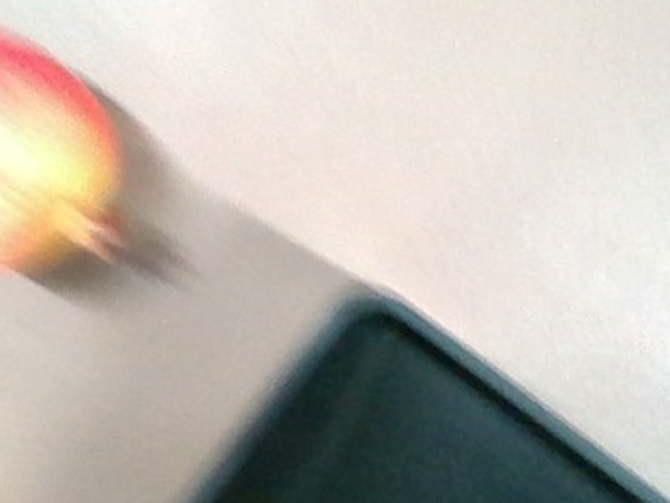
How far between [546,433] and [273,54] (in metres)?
0.176

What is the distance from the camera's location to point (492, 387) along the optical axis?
31.9 cm

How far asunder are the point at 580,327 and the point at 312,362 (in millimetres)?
102

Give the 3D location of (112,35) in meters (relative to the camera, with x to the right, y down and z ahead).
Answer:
(-0.082, -0.079, 0.311)

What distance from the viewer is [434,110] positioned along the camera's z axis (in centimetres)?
31.2

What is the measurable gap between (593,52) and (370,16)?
8.1 cm

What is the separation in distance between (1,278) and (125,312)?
5.1 centimetres

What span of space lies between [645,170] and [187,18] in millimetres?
176

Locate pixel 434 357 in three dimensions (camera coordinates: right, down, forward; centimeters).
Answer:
(3.8, 4.1, 31.9)

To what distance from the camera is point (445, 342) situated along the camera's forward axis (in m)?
0.319

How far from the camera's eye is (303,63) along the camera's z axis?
312 millimetres

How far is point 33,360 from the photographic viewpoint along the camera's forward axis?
0.322 meters

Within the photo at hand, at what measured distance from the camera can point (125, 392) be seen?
0.322 m

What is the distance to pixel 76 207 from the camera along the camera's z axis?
0.264 metres

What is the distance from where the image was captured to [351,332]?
31.9 cm

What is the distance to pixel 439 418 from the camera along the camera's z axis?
320 millimetres

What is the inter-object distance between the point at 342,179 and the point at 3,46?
0.125 m

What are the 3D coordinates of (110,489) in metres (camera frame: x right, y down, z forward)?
(-0.091, 0.096, 0.326)
